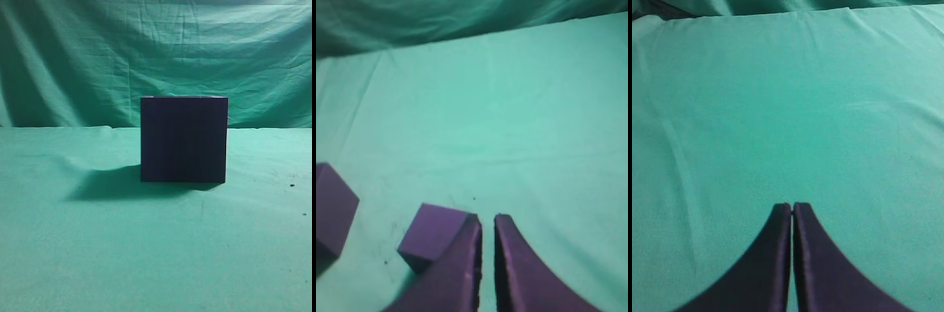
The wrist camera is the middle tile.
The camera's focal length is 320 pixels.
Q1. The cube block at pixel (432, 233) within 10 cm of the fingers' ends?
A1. nope

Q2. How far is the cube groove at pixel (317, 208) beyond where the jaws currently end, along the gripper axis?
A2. about 0.182 m

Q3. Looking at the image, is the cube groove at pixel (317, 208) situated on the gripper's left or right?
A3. left

